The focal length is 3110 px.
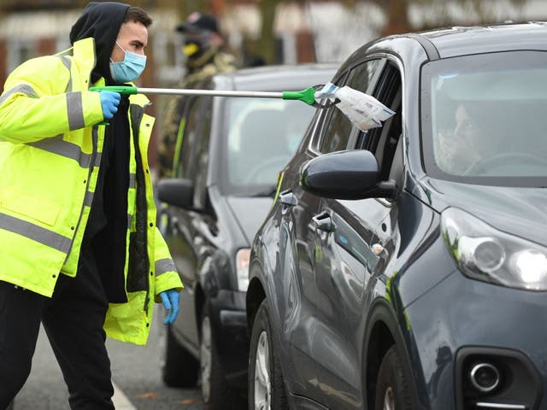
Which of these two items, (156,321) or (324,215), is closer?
(324,215)

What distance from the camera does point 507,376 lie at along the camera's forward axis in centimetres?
823

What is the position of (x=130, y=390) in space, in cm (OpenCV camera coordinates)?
(-85, 110, 1844)

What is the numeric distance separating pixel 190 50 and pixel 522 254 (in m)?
20.8

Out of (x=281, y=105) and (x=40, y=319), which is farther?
(x=281, y=105)

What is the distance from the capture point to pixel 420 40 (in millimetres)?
11086

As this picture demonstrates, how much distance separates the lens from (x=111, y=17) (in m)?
12.1

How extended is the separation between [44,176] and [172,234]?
7852mm

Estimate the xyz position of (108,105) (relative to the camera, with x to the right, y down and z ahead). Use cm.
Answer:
(-59, -36, 1117)

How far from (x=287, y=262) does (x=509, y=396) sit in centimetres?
370

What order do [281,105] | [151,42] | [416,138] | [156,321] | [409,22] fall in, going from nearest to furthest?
[416,138], [281,105], [156,321], [409,22], [151,42]

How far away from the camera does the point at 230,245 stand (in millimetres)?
15742

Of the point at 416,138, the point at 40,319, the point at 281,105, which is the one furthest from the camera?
the point at 281,105

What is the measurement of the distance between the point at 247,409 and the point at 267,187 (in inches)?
65.4

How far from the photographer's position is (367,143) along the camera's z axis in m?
11.1

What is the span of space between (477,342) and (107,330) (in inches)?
189

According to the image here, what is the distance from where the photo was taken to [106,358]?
1215cm

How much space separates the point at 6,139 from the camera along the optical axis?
11.3 meters

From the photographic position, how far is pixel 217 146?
58.6 ft

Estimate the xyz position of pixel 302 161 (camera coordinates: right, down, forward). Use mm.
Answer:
(117, -180, 12711)

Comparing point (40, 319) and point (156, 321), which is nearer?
point (40, 319)

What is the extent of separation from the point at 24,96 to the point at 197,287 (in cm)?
536

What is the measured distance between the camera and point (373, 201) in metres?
10.1
